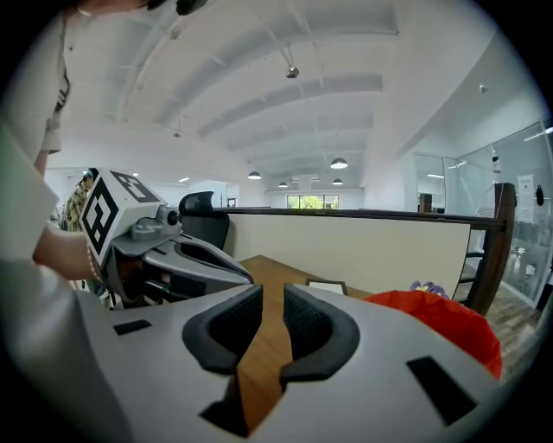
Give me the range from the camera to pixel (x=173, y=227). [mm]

It's roughly 132mm from the lens.

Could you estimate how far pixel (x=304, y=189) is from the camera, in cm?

Depth: 582.9cm.

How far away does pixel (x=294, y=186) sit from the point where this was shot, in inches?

237.6in.

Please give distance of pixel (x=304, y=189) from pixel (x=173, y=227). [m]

The distance is about 6.044m.

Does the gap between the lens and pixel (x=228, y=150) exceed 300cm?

Yes.

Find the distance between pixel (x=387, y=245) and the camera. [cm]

Its depth is about 50.3cm.

